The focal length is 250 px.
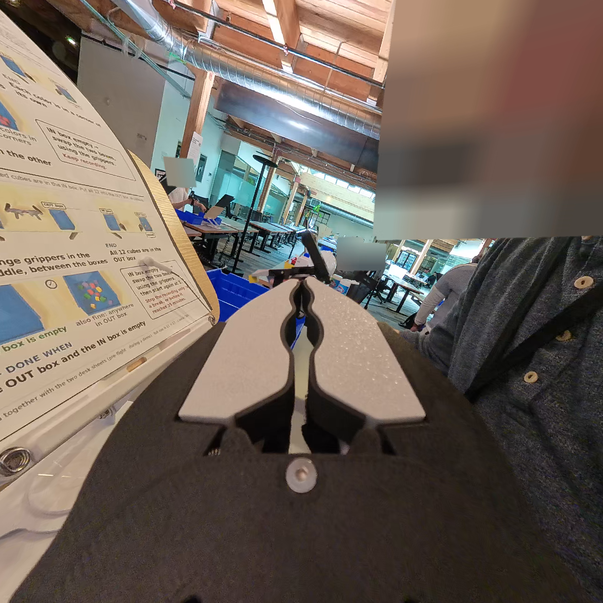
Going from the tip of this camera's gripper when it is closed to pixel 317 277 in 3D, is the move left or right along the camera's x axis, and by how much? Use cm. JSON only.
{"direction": "right", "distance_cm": 3.5}

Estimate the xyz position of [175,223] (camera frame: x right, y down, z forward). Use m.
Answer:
(-0.166, -0.103, 0.334)

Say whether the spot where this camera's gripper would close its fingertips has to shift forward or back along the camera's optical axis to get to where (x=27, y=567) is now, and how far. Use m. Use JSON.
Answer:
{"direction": "forward", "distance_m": 0.054}

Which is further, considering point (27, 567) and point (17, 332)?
point (27, 567)

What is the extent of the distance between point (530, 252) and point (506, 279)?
0.066 metres

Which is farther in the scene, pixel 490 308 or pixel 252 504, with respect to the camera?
pixel 490 308

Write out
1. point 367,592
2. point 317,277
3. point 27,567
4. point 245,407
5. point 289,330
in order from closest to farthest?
1. point 367,592
2. point 245,407
3. point 289,330
4. point 27,567
5. point 317,277

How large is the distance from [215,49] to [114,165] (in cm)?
491.8

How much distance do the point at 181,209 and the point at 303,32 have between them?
277.7 centimetres

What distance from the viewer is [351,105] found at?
3301mm

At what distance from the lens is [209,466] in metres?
0.050

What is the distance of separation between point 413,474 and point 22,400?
191 mm

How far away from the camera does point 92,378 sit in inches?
6.63

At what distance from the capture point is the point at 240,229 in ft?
14.692

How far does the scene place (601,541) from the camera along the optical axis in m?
0.172

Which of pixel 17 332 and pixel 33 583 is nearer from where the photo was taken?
pixel 33 583

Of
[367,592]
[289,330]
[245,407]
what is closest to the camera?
[367,592]

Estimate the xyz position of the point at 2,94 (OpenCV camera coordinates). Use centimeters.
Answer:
(-22.2, -15.4, 18.8)

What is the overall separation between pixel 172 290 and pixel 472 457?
0.939 feet

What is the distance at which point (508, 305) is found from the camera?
0.250 meters

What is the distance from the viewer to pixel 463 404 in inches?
2.60

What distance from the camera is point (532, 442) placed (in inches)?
8.78

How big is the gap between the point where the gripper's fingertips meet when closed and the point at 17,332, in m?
0.165

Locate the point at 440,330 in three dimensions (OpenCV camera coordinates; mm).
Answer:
(208, 44, 378)

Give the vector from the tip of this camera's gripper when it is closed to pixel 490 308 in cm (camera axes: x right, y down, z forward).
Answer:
(20.5, 1.9, 13.2)

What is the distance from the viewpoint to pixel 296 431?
416 millimetres

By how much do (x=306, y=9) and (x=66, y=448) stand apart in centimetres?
435.9
